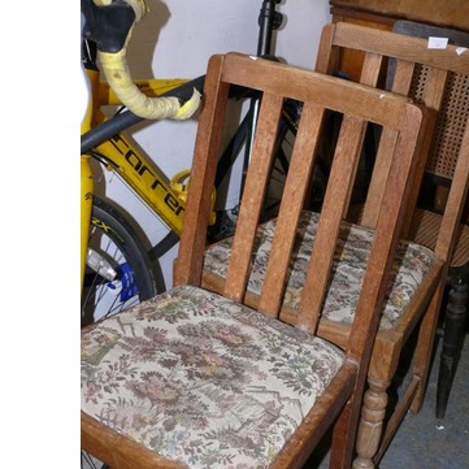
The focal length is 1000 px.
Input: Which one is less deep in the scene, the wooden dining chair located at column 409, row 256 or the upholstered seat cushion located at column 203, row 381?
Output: The upholstered seat cushion is nearer.
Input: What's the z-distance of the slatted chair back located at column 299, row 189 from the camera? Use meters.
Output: It's 1.606 meters away.
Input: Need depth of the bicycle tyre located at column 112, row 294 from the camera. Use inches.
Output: That's 80.5 inches.
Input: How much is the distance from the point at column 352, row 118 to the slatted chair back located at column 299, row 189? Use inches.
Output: Somewhere around 5.8 inches.
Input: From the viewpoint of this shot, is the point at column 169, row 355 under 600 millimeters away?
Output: No.
